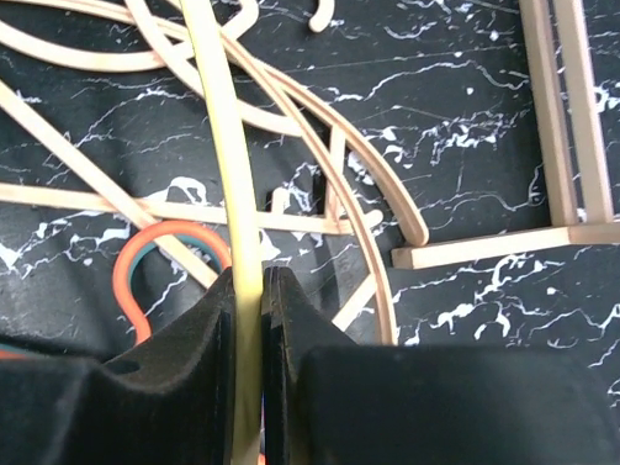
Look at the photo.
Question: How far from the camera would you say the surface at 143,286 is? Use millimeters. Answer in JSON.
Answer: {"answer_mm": 261}

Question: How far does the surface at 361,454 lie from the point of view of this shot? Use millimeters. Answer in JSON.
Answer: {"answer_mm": 34}

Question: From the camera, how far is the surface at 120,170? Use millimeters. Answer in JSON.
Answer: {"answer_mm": 260}

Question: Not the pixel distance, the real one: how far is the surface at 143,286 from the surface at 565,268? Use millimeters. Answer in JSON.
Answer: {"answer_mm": 297}

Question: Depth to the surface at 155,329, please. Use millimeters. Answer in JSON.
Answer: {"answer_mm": 263}

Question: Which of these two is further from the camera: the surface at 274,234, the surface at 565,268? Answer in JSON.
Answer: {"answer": "surface at 565,268"}

